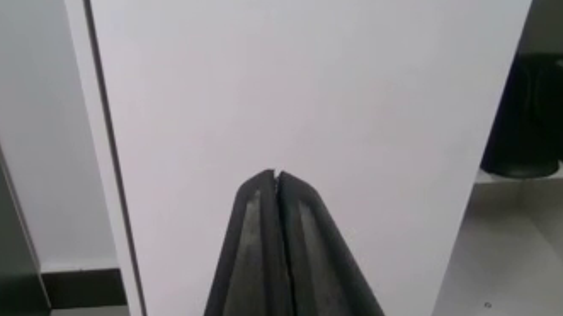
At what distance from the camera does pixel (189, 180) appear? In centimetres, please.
34.5 centimetres
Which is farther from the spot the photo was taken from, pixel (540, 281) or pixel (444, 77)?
pixel (540, 281)
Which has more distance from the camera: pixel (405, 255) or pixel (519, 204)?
pixel (519, 204)
